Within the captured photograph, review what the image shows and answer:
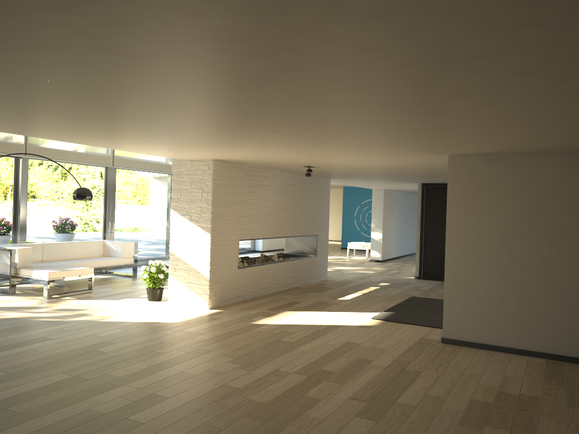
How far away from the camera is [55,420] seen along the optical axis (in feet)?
10.0

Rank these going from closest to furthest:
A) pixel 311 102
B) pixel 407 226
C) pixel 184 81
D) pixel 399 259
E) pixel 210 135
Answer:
pixel 184 81 → pixel 311 102 → pixel 210 135 → pixel 399 259 → pixel 407 226

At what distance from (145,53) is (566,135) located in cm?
318

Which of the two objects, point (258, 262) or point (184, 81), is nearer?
point (184, 81)

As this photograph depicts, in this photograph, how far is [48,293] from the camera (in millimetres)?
6850

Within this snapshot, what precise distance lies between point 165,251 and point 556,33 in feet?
35.3

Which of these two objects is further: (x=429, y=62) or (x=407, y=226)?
(x=407, y=226)

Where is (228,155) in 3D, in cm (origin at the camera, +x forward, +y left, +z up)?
(600, 73, 66)

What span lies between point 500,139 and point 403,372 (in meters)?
2.08

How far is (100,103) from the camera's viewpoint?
310 centimetres

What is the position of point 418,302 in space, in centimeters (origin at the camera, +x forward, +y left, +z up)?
(749, -193, -137)

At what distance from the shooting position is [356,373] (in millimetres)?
4132

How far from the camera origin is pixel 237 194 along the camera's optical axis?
6986mm

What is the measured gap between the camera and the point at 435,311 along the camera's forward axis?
22.4 feet

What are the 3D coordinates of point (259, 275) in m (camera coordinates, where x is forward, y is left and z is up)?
(7.54, 0.46, -0.98)

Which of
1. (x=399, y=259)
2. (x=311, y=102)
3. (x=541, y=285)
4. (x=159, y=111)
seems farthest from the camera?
(x=399, y=259)

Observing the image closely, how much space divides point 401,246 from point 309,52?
1347cm

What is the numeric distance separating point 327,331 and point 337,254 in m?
9.91

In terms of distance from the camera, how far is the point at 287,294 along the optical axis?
7891 mm

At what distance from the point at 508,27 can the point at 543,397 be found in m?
3.09

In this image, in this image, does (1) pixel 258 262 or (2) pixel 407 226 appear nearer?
(1) pixel 258 262

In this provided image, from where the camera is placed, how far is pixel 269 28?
1.73 meters

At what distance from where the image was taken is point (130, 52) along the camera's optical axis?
2050mm
